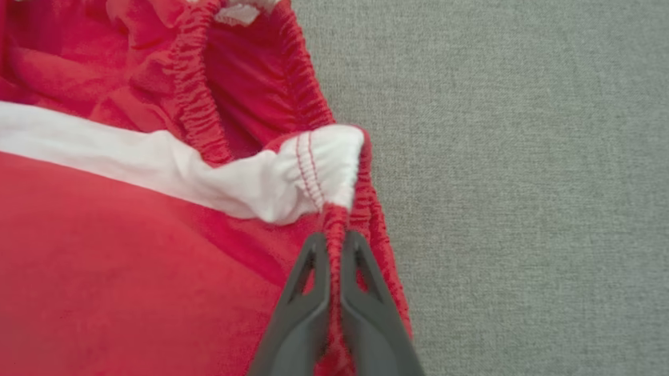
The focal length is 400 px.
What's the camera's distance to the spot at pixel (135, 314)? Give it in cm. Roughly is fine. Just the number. 11
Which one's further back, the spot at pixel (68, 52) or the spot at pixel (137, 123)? spot at pixel (68, 52)
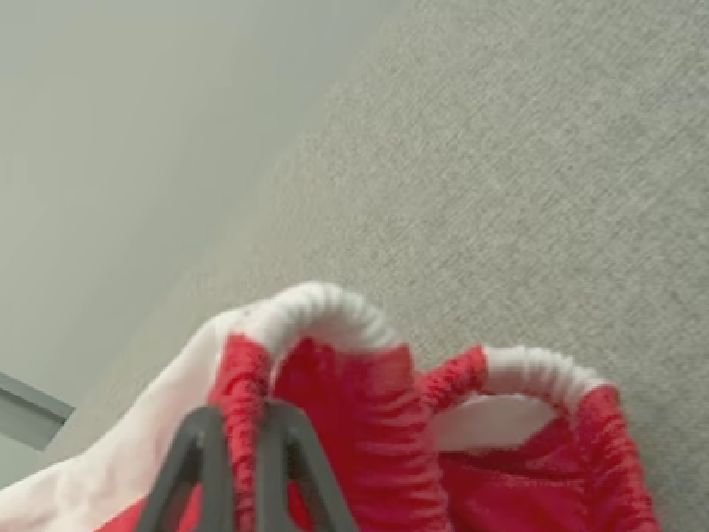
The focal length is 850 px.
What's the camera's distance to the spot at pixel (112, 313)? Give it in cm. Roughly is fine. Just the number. 75
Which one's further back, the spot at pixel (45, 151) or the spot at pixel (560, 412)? spot at pixel (45, 151)
